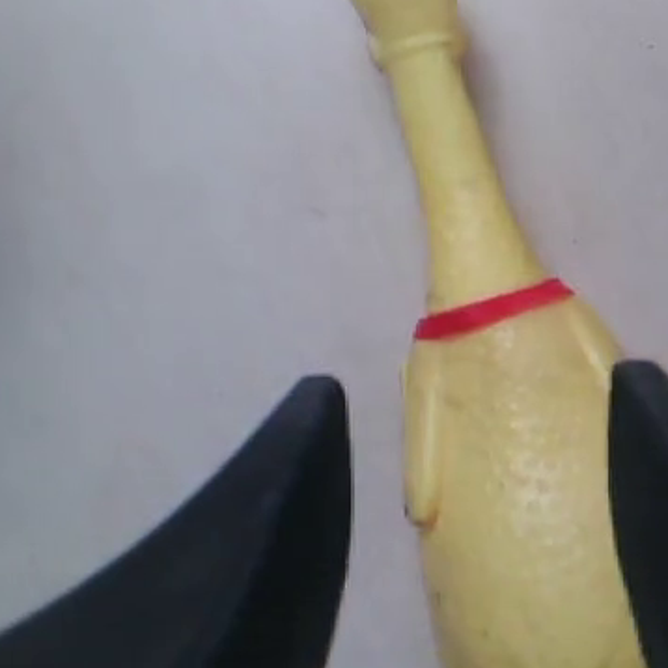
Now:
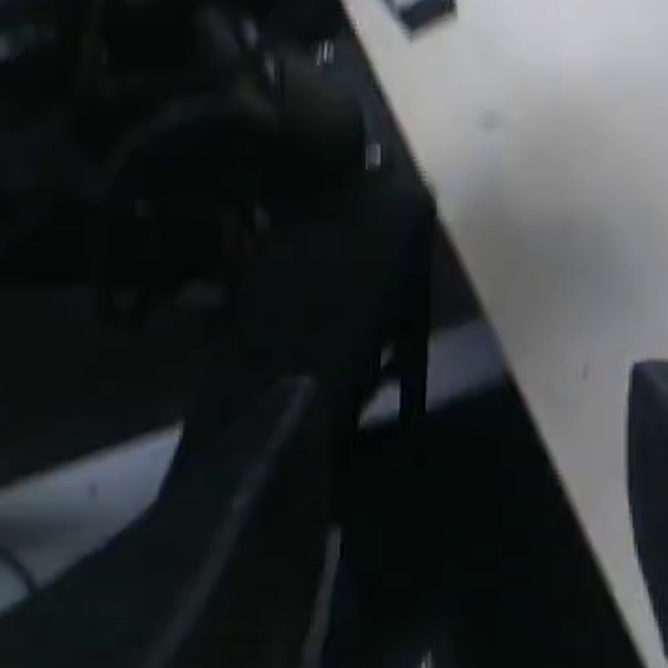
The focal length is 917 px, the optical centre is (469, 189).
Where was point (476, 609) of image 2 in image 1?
out of view
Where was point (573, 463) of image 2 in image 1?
out of view
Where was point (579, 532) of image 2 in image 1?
out of view
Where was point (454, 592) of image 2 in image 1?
out of view
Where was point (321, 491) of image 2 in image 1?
on the gripper
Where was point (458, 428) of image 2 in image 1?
out of view
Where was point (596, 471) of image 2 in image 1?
out of view
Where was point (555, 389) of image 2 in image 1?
out of view
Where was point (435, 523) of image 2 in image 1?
out of view
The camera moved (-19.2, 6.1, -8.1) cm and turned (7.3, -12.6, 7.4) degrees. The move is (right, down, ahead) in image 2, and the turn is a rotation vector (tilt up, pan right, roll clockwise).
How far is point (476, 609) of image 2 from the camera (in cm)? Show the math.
Same point in image 1: out of view, so can't triangulate
Estimated depth ≈ 42.2 cm
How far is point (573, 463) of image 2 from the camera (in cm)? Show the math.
Same point in image 1: out of view, so can't triangulate
Estimated depth ≈ 42.2 cm
